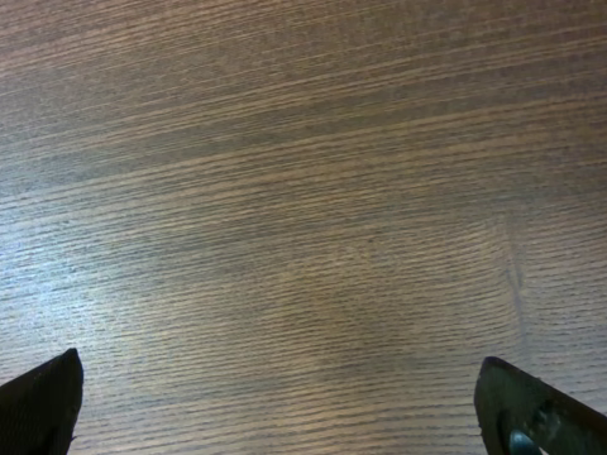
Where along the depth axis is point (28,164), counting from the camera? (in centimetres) about 17.6 centimetres
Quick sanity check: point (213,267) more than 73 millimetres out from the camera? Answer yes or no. yes
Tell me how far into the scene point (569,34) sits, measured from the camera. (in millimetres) about 172 millimetres
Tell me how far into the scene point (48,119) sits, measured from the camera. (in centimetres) about 17.7 centimetres
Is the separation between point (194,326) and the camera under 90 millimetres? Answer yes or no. no
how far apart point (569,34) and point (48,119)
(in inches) about 8.9 inches
